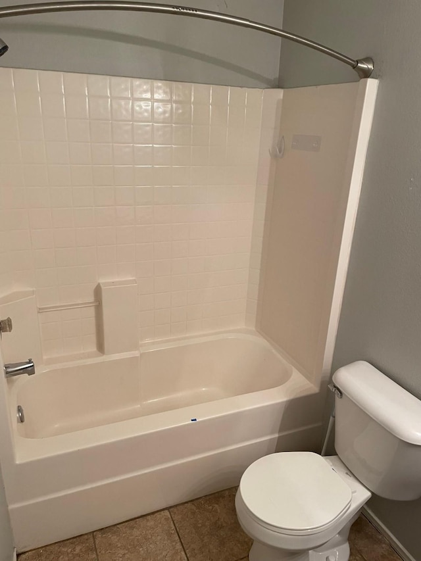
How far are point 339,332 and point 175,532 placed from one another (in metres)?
1.09

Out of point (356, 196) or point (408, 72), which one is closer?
point (408, 72)

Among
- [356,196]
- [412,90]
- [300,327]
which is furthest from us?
[300,327]

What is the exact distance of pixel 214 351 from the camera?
2.40 meters

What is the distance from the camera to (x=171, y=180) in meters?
2.10

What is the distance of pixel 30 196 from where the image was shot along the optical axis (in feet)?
6.13

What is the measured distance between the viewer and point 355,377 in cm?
157

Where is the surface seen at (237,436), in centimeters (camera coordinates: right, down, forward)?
(12, 69, 187)

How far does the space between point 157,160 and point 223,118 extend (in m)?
0.40

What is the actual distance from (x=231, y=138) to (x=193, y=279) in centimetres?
77

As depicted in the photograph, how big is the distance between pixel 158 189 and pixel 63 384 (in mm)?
1077

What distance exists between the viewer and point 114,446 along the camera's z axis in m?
1.62

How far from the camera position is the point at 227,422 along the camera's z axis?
5.95 ft

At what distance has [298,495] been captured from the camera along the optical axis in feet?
4.67

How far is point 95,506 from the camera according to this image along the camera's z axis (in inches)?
65.9

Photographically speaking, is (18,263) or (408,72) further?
(18,263)

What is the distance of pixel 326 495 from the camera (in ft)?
4.71

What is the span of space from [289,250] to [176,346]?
2.63 ft

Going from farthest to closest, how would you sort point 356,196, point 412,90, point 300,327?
point 300,327
point 356,196
point 412,90

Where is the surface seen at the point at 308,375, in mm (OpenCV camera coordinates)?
(477, 463, 2051)

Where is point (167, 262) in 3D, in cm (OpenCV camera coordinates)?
(-23, -9, 223)

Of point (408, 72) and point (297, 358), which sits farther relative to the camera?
point (297, 358)

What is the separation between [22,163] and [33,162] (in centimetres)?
5
